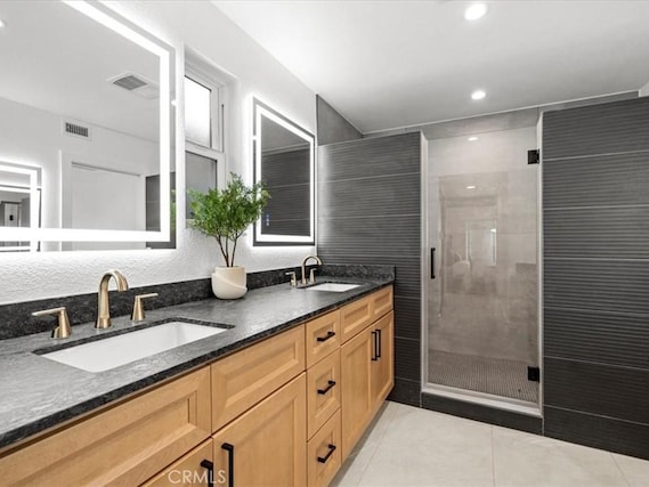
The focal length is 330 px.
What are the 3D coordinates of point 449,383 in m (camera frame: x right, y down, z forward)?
(0.95, 1.05, 2.46)

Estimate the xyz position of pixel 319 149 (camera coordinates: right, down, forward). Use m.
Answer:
(-0.03, -0.78, 2.76)

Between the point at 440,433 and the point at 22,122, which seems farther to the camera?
the point at 440,433

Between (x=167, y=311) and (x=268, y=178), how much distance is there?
3.77 ft

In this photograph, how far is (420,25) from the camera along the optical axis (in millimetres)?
1924

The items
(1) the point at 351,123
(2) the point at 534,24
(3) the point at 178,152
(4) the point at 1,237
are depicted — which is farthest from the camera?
(1) the point at 351,123

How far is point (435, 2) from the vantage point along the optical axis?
5.70ft

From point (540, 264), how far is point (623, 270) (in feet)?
1.31

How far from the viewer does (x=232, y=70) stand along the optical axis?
75.5 inches

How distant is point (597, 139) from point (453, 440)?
6.37 ft

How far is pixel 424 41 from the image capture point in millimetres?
2075

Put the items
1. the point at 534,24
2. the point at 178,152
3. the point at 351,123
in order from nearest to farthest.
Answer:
1. the point at 178,152
2. the point at 534,24
3. the point at 351,123

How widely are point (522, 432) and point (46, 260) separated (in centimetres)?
259

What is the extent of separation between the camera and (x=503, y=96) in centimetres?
279

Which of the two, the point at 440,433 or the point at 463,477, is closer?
the point at 463,477

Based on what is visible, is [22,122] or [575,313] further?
[575,313]

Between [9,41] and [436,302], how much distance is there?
3.08 metres

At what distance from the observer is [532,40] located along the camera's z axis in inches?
80.1

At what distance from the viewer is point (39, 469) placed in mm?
550

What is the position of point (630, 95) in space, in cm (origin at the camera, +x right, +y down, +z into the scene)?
(256, -124, 269)

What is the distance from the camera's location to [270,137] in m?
2.25

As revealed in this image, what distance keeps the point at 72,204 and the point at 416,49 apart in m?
2.11

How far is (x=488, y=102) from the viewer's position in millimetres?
2904
